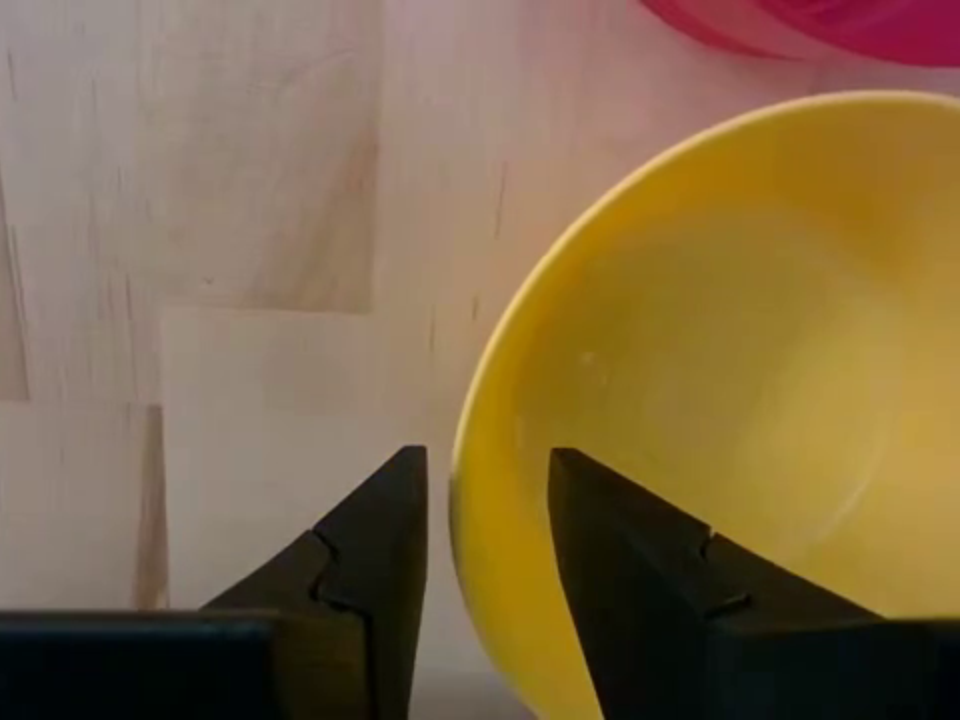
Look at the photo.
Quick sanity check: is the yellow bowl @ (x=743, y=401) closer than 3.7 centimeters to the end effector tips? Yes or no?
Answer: No.
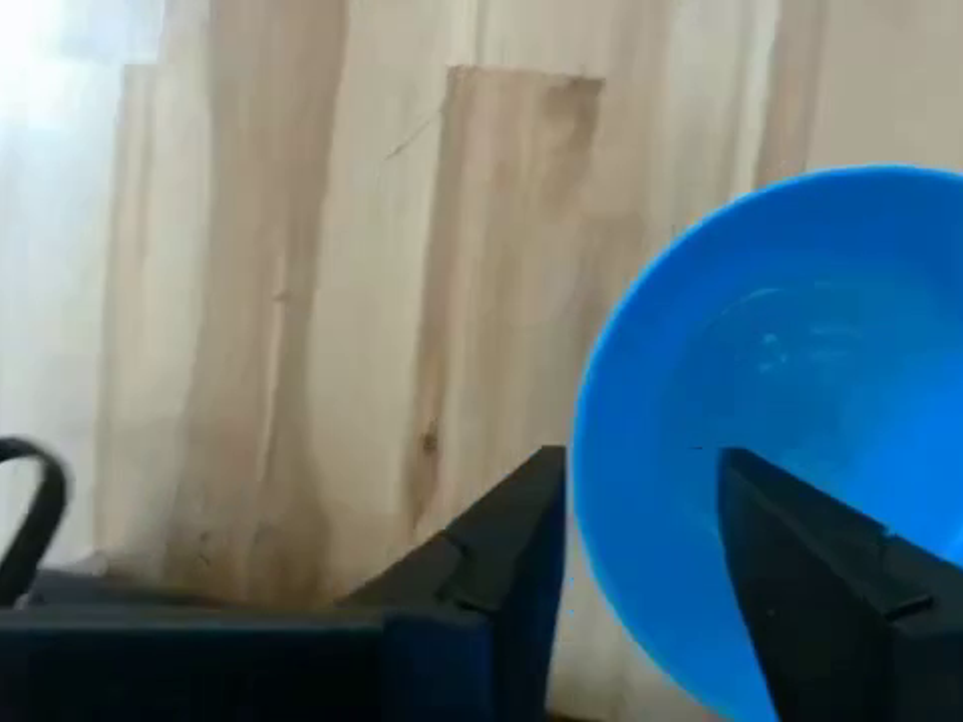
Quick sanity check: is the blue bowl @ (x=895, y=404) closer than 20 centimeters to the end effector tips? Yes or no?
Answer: Yes.
